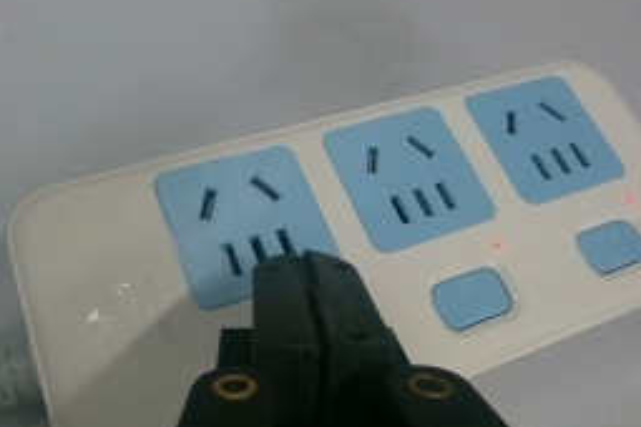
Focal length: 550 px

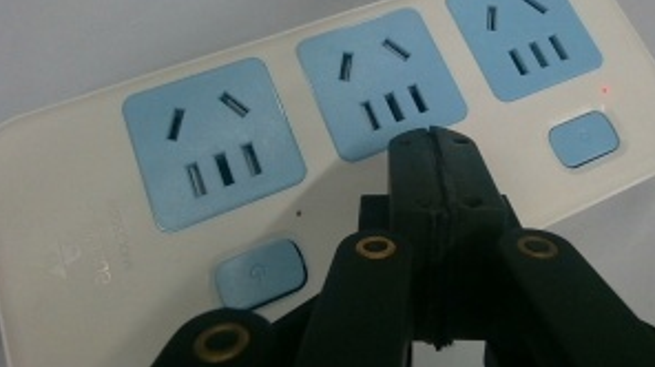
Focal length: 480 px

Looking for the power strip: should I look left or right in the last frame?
left

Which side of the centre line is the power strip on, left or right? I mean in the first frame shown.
right

